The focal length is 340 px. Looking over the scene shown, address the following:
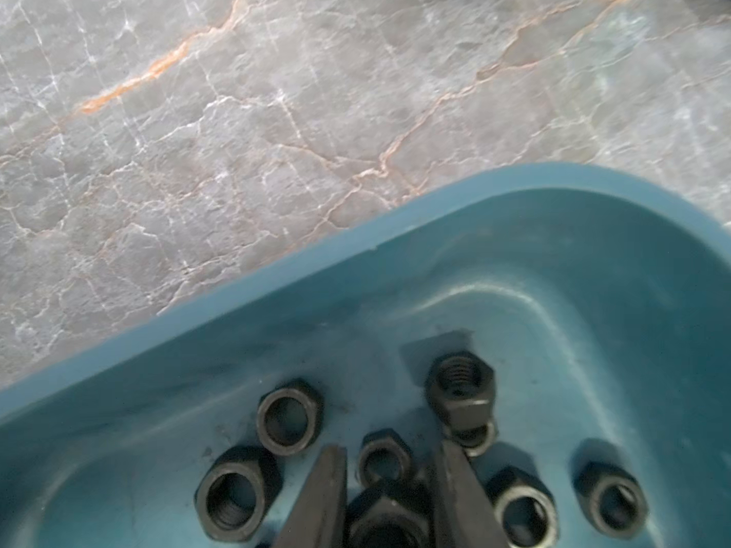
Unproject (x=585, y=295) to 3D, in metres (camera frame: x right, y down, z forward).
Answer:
(0.072, 0.007, 0.110)

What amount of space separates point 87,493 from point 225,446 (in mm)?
53

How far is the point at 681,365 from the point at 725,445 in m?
0.020

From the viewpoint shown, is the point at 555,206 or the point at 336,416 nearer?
the point at 555,206

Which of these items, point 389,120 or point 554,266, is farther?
point 389,120

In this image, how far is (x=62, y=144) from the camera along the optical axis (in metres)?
0.156

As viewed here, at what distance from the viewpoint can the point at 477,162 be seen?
139mm

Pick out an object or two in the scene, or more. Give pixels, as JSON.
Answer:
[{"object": "nut", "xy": [386, 528]}]

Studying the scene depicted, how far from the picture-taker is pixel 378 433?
12.6 centimetres

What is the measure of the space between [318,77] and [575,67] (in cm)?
10.9

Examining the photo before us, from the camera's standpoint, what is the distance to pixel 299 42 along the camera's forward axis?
0.496 feet

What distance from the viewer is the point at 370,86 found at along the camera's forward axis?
0.146 meters

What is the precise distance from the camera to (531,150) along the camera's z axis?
137 millimetres

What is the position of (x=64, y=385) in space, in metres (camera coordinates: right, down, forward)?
(-0.060, 0.021, 0.073)

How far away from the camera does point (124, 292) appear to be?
14.5 cm

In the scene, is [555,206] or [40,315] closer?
[555,206]

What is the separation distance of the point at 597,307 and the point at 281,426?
0.370 feet

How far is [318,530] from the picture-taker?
0.223 feet
